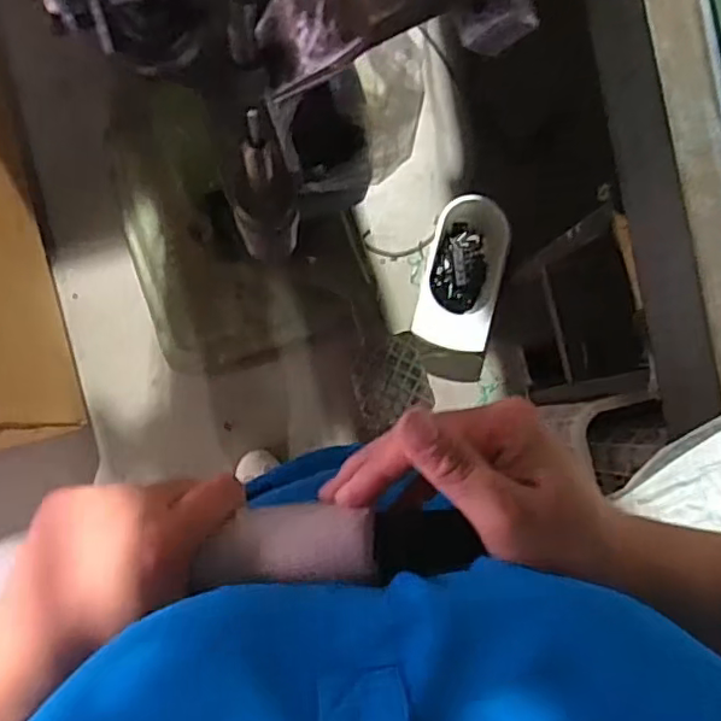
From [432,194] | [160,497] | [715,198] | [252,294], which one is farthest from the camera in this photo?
[432,194]

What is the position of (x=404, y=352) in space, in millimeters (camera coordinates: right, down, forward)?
(83, -14, 1292)

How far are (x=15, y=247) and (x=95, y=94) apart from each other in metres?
0.45

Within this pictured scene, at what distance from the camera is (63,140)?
56.56 inches

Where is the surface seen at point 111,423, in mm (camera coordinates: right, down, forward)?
(-500, 128, 1377)

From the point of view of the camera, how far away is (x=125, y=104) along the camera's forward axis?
1294 millimetres

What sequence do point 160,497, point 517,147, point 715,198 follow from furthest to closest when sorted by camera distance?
point 517,147
point 715,198
point 160,497

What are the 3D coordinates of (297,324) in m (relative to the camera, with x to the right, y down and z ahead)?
(-0.125, -0.070, 1.352)

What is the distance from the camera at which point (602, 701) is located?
207 mm

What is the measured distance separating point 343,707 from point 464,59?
1.68m

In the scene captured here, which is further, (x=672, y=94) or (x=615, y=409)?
(x=615, y=409)

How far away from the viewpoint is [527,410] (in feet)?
0.92

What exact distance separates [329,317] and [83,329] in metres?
0.50

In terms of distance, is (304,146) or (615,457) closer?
(304,146)

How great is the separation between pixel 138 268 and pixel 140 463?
38.8 centimetres

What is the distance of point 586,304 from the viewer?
114.3cm

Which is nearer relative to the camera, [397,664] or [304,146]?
[397,664]

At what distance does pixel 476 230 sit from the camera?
4.758 ft

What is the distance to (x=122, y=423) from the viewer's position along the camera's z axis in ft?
4.51

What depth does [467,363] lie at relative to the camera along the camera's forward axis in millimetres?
1452

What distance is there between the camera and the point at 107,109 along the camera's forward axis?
1.35 metres

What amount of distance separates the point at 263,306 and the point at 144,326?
248mm

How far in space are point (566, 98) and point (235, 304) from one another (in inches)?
33.89
